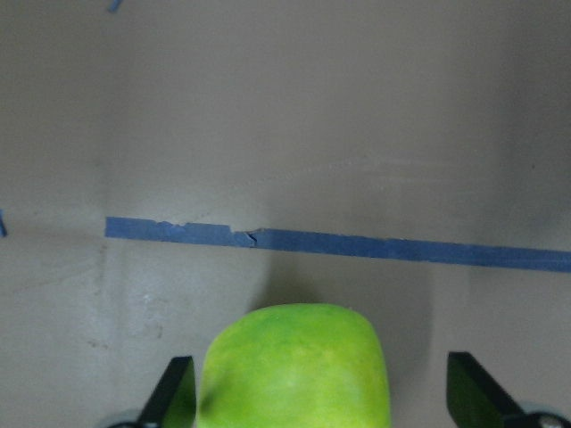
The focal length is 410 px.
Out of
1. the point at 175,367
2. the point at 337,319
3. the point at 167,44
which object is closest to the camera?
the point at 175,367

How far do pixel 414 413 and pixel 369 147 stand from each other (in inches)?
5.16

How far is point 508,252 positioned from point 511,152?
4.7 centimetres

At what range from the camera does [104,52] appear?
18.9 cm

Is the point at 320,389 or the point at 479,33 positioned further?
the point at 479,33

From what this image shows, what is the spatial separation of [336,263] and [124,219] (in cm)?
10.3

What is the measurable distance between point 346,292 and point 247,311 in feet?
0.159

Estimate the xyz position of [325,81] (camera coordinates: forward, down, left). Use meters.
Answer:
(0.188, -0.060, -0.017)

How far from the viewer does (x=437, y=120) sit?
188 mm

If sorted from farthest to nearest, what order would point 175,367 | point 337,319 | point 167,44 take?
point 167,44 → point 337,319 → point 175,367

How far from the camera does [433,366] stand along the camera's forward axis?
0.200m

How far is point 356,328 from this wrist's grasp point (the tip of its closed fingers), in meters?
0.020

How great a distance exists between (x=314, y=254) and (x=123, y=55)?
12.7 centimetres

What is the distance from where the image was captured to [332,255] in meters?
0.196

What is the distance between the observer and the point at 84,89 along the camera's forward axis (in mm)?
191

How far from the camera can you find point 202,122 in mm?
191

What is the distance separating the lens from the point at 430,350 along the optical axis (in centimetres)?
19.9

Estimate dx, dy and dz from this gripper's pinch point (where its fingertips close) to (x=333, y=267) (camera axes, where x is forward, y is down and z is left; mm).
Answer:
(36, -33, -10)

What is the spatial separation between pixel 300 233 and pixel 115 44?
12.1 cm

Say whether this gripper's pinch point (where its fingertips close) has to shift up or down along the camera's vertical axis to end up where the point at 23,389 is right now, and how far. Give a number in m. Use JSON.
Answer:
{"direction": "down", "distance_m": 0.031}

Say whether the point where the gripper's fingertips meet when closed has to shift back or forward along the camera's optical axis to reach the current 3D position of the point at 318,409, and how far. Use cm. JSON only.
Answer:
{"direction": "back", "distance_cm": 1.9}

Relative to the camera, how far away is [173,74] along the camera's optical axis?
189mm

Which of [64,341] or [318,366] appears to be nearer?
[318,366]

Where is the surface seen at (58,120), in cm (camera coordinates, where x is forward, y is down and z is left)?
(19.3, -4.4, 10.7)

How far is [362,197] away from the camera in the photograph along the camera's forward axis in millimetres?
192

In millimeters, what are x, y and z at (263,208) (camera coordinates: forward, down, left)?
(194, -3, 11)

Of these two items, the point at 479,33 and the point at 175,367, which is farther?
the point at 479,33
